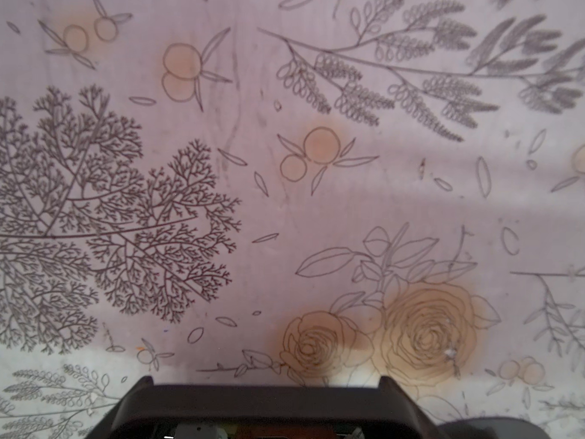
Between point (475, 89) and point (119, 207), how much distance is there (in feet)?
0.371

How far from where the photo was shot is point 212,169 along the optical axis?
0.086 m

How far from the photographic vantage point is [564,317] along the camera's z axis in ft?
0.370

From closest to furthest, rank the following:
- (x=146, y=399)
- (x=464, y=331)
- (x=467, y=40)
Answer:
(x=146, y=399) < (x=467, y=40) < (x=464, y=331)

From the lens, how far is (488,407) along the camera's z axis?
0.386 ft

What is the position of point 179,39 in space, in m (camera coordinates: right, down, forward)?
(-0.032, -0.047, 0.078)

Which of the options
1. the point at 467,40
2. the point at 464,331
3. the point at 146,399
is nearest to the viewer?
the point at 146,399

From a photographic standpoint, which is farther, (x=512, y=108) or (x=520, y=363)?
(x=520, y=363)

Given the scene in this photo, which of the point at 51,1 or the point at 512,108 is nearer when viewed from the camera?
the point at 51,1

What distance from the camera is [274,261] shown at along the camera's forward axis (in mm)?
95

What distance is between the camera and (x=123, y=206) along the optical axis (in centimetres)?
8.5

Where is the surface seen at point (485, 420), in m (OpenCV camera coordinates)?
(0.076, 0.074, 0.119)

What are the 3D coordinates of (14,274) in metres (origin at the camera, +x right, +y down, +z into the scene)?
(-0.089, 0.016, 0.084)

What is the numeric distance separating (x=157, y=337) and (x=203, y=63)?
84mm

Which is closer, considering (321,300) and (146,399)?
(146,399)

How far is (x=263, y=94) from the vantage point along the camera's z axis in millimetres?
84

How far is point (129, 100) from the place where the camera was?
0.260 feet

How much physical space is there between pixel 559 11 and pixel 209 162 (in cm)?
10.9

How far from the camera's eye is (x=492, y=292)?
107mm

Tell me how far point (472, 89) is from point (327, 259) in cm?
6.5

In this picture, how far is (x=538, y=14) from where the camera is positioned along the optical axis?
0.089 m

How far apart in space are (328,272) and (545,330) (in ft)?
0.278

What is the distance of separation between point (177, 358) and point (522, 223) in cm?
12.5
